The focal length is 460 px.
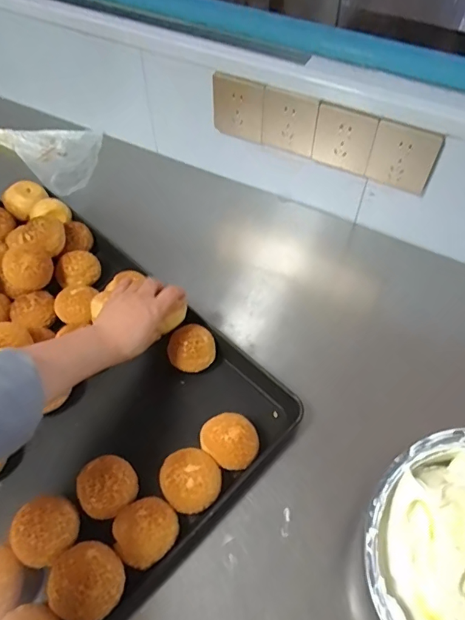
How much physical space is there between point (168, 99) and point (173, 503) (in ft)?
2.04

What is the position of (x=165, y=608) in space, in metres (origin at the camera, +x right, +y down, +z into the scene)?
(-0.065, 0.292, 0.449)

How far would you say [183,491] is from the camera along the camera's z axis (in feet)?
1.55

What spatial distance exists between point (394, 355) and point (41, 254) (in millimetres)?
644

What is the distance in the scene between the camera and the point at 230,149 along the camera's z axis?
32.05 inches

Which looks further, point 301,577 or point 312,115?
point 312,115

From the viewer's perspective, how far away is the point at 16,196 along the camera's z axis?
0.69 meters

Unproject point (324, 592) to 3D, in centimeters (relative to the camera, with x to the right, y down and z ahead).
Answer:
(9.2, 28.2, 45.9)

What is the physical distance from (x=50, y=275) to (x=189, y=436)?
288 millimetres

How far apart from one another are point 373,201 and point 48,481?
59.1cm

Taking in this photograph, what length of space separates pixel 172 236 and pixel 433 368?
555 millimetres

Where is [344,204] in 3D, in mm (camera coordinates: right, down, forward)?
(177, -168, 729)

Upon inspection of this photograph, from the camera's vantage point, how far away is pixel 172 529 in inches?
18.25

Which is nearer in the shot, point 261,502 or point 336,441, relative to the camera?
point 261,502

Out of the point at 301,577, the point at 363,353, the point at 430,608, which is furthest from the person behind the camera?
the point at 363,353

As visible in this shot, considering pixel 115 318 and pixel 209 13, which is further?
pixel 209 13

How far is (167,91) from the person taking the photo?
0.75 metres

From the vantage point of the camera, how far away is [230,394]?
587 millimetres

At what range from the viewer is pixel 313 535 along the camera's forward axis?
48.7 centimetres

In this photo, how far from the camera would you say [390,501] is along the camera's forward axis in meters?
0.44

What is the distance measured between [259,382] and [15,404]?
1.017 feet

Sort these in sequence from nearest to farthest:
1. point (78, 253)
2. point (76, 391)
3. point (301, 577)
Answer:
point (301, 577), point (76, 391), point (78, 253)

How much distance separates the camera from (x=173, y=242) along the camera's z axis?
36.30 inches
